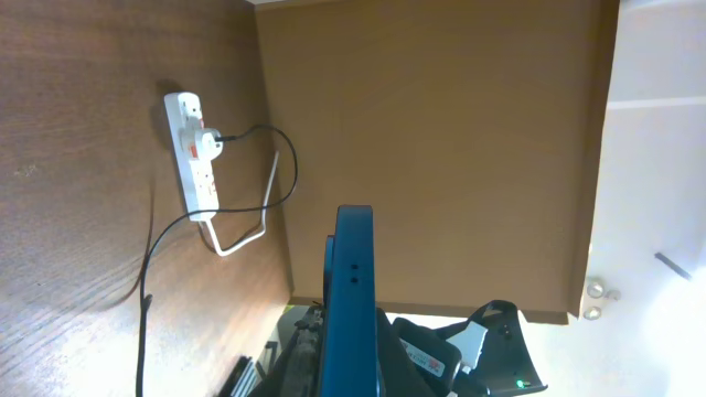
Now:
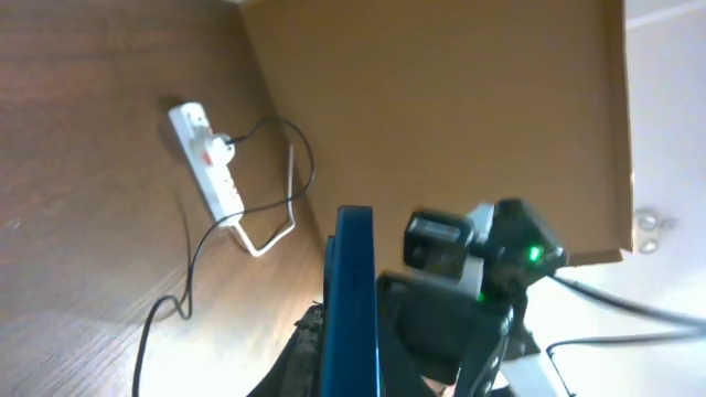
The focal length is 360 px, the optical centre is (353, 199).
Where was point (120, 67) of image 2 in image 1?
[126, 44]
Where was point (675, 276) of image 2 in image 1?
[611, 345]
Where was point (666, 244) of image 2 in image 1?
[608, 313]
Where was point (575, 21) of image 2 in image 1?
[563, 95]
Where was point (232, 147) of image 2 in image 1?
[220, 144]
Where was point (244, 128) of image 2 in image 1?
[236, 129]
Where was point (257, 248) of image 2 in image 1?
[223, 248]
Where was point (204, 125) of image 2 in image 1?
[197, 117]
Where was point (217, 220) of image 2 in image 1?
[188, 212]
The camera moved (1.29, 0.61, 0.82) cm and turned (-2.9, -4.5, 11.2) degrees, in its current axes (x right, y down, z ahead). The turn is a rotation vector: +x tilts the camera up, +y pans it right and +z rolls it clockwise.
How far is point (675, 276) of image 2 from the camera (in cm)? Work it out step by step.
Match in image 1: (611, 345)
Lens distortion: small
Without the rotation = (611, 345) rotated by (2.9, 4.5, -11.2) degrees = (675, 275)
Shift in y = 275 - 276 = -1 px, too small to triangulate
Depth by eye ≈ 235.0 cm
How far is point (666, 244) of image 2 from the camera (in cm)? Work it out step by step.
Match in image 1: (608, 313)
Lens distortion: small
Without the rotation = (608, 313) rotated by (2.9, 4.5, -11.2) degrees = (667, 243)
Shift in x = 667 - 666 = 1 px, too small to triangulate
Depth by eye ≈ 228.4 cm
